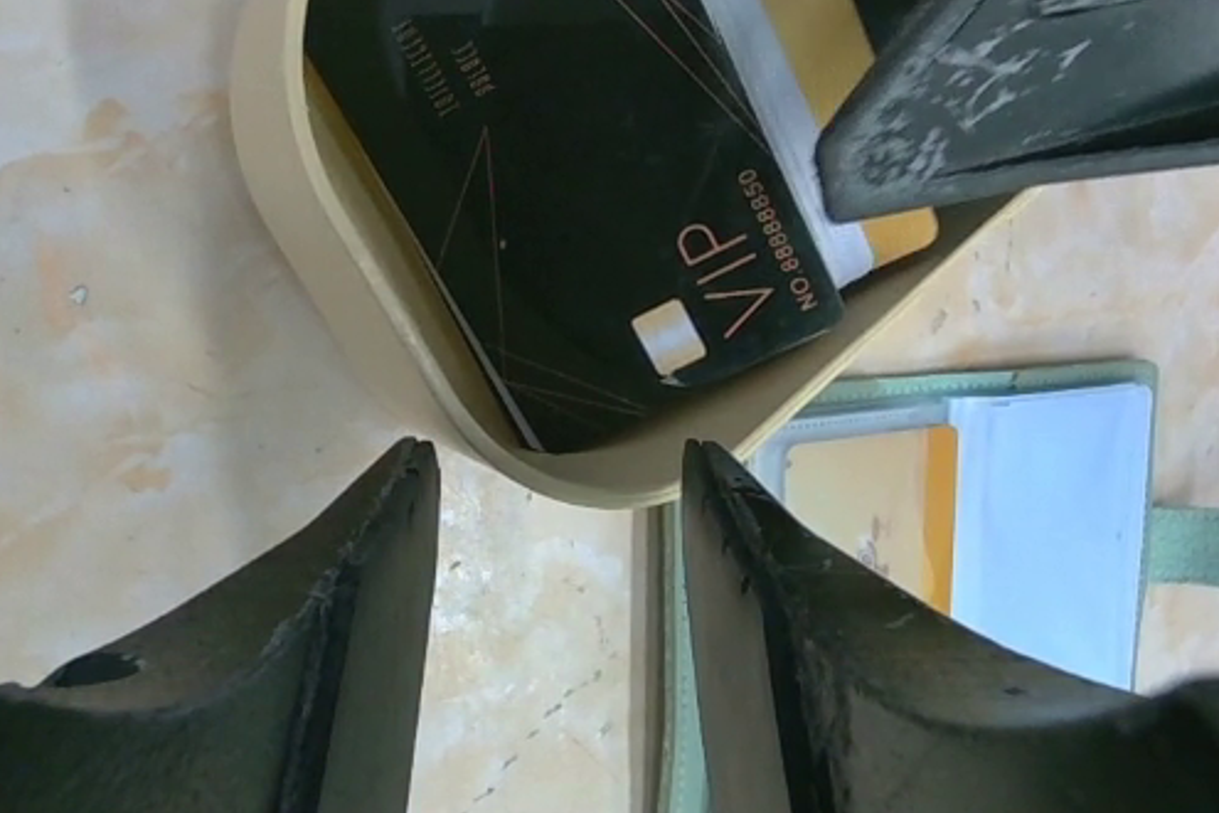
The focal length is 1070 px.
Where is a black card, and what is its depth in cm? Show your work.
Pixel: (513, 48)
Edge pixels: (405, 214), (724, 55)
Apparent span = √((724 - 405)² + (214 - 55)²) = 356 px
Real span ≈ 5.6 cm
Distance from the camera = focal length × real span / apparent span = 1070 × 5.6 / 356 = 16.8 cm
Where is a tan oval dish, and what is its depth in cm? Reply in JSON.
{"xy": [326, 208], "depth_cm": 13.0}
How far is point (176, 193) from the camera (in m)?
0.163
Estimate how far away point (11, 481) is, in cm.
15.4
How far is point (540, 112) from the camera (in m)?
0.162
